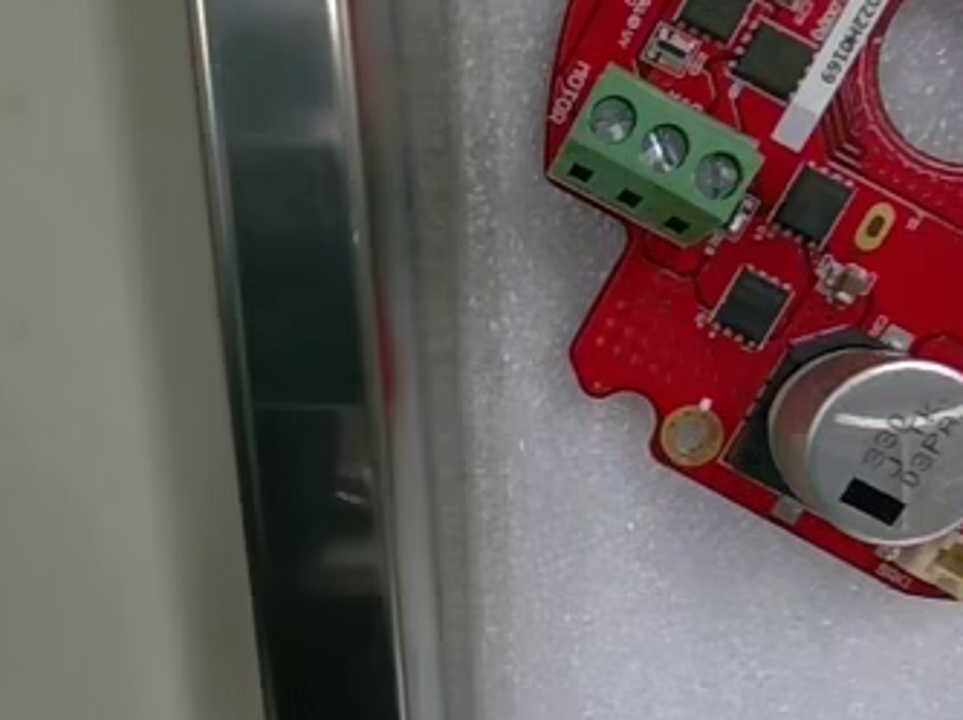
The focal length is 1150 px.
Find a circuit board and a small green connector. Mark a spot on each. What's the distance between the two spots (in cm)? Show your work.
Circuit board: at (788, 293), depth ≈ 10.7 cm
Small green connector: at (628, 146), depth ≈ 9.8 cm
Difference across the image ≈ 2.1 cm
Depth difference = 10.7 − 9.8 = 0.9 cm
Distance = √(difference across the image² + depth difference²) = √(2.1² + 0.9²) = 2.3 cm
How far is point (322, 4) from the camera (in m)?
0.081
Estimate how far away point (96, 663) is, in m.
0.125
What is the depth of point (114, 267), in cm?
11.4
